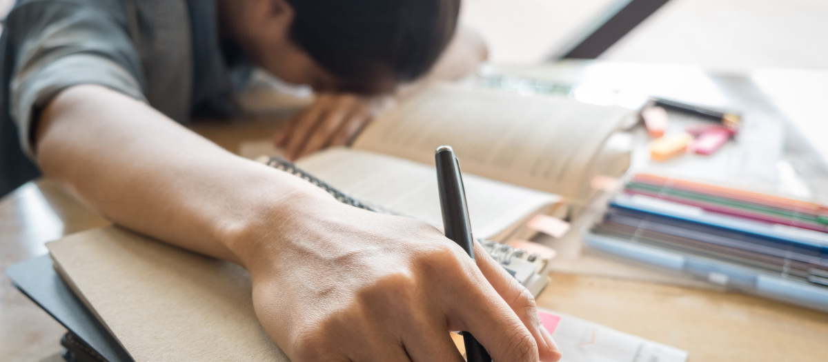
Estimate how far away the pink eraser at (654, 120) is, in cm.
77.1
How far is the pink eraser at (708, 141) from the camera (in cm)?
70.0
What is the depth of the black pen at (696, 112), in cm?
78.3
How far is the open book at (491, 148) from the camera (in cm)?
58.1
